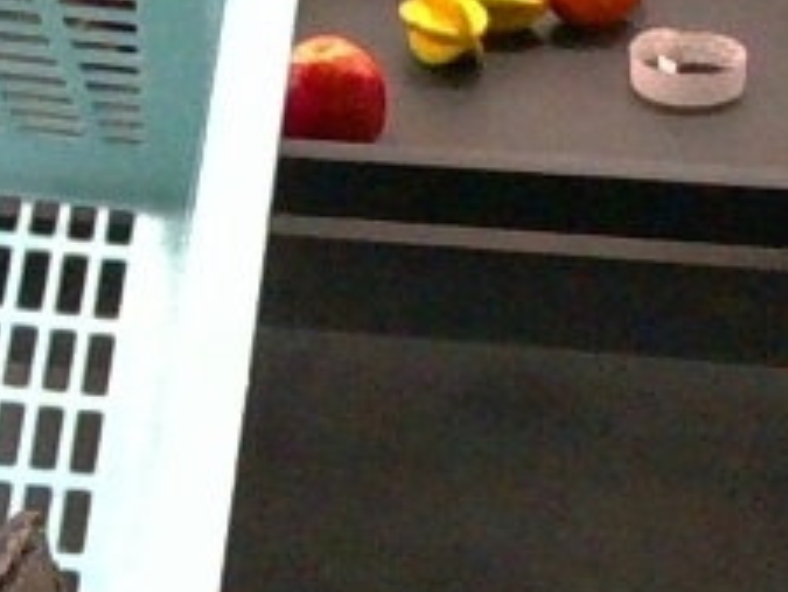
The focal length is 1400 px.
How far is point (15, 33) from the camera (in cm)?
38.9
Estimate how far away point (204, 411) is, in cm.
30.3
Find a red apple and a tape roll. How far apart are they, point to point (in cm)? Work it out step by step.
Red apple: pixel (334, 85), depth ≈ 103.3 cm
Tape roll: pixel (677, 68), depth ≈ 113.9 cm
Offset in the image plane ≈ 26.9 cm
Depth offset = 113.9 - 103.3 = 10.6 cm
Total distance = √(offset in the image plane² + depth offset²) = √(26.9² + 10.6²) = 28.9 cm
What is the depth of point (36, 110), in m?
0.440
